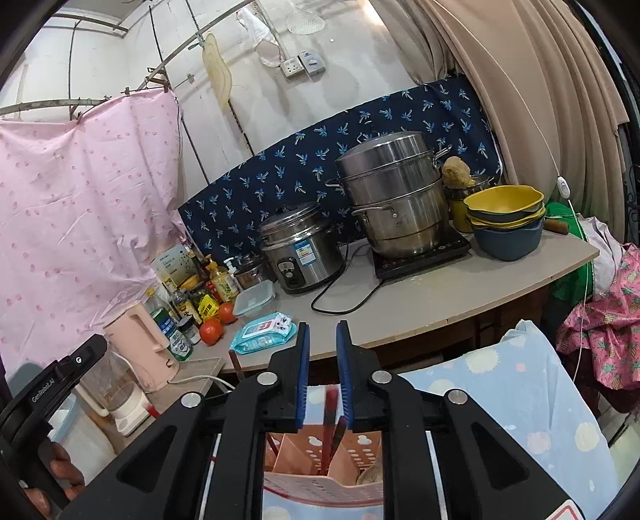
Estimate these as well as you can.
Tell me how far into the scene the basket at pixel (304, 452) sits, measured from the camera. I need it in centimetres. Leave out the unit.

24.8

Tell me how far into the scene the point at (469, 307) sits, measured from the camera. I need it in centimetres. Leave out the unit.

44.2

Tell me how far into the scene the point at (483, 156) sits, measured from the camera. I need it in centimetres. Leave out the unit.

69.1

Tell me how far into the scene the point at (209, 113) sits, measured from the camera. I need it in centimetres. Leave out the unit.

95.3

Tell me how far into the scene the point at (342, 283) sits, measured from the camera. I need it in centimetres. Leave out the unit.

78.6

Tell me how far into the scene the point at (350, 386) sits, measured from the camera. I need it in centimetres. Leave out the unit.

7.6

